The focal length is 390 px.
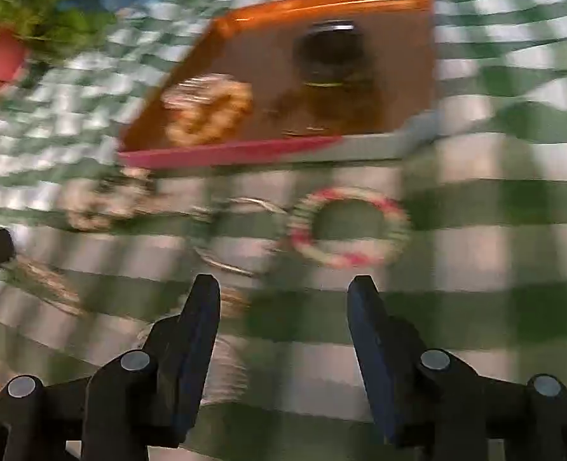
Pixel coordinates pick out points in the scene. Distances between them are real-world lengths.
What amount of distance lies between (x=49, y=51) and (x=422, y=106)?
0.750 m

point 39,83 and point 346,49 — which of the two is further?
point 39,83

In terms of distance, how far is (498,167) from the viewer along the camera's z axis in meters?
0.175

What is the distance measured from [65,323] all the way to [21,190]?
0.217 meters

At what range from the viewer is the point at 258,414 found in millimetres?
148

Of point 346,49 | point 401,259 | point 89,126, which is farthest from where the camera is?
point 89,126

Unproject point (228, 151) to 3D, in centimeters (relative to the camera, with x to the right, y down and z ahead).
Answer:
(-3.5, -4.9, 24.2)

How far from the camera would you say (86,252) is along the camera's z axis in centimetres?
24.6

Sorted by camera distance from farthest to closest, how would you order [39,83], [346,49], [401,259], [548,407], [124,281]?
[39,83], [346,49], [124,281], [401,259], [548,407]

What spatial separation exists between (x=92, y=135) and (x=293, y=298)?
0.966 ft

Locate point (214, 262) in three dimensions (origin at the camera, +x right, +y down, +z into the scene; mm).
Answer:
(-37, 17, 206)

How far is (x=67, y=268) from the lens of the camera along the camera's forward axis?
0.242 meters

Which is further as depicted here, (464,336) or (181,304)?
(181,304)

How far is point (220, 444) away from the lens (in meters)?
0.144

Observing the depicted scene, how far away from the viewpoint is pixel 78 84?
1.530 feet

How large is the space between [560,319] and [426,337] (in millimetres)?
57

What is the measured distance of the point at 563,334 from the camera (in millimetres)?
120

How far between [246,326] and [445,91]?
0.186 metres

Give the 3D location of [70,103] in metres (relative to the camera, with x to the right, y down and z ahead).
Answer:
(-0.277, -0.157, 0.432)

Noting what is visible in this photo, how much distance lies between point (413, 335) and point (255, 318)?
10.1 centimetres

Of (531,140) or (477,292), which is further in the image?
(531,140)

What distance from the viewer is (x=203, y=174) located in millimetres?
253

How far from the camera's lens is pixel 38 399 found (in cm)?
6.6
